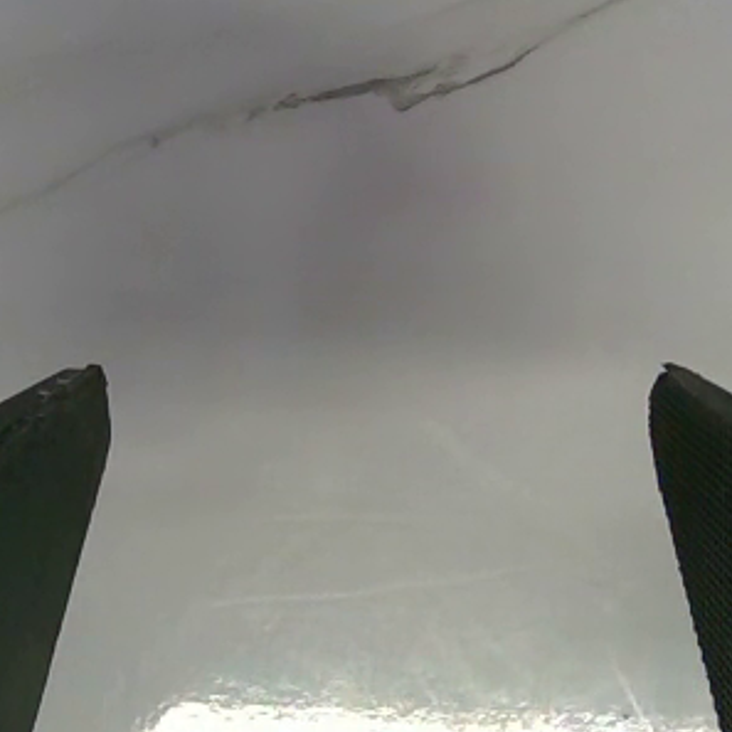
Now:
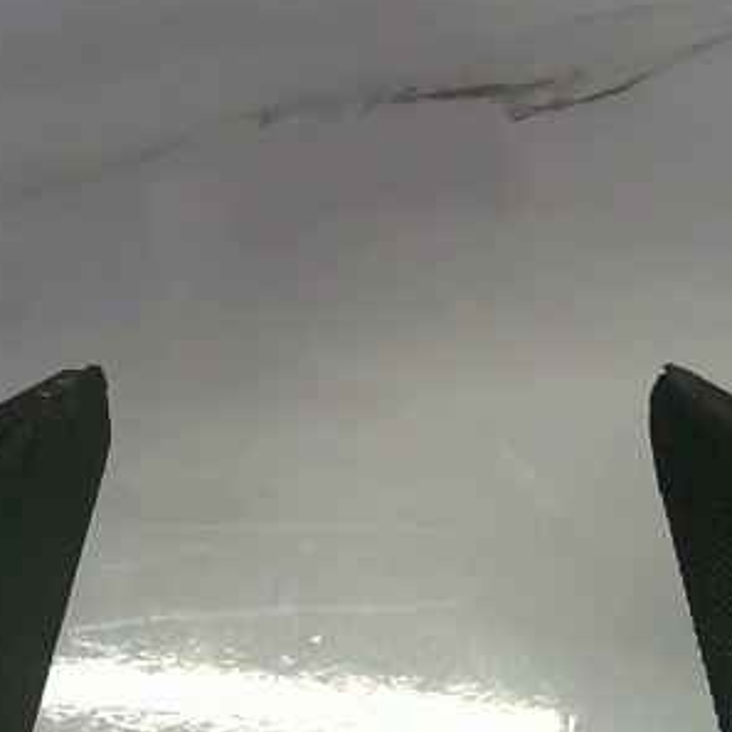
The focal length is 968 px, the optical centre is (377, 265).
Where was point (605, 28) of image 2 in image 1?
[482, 10]
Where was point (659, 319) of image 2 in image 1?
[583, 287]
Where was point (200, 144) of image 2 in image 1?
[97, 171]
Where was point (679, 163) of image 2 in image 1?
[581, 131]
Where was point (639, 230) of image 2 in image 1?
[548, 201]
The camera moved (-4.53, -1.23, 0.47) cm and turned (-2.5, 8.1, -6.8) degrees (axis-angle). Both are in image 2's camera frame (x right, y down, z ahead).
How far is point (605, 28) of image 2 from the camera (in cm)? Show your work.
Same point in image 1: (482, 10)
Lens distortion: small
With the camera's turn undone = (482, 10) rotated by (2.5, -8.1, 6.8) degrees = (378, -27)
Disparity in x = 378 − 605 = -227 px
Pixels from centre = 378 − 377 = 1 px
Depth = (focal length × move right − pixels from centre × move ahead) / disparity = (968 × (-4.53) − 1 × 0.47) / (-227) = (-4385.04 − 0.47) / (-227) = -4385.51 / (-227) = 19.3 cm
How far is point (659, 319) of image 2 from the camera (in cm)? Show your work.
Same point in image 1: (583, 287)
Lens distortion: small
With the camera's turn undone = (583, 287) rotated by (2.5, -8.1, 6.8) degrees = (442, 261)
Disparity in x = 442 − 659 = -217 px
Pixels from centre = 442 − 377 = 65 px
Depth = (focal length × move right − pixels from centre × move ahead) / disparity = (968 × (-4.53) − 65 × 0.47) / (-217) = (-4385.04 − 30.55) / (-217) = -4415.59 / (-217) = 20.3 cm
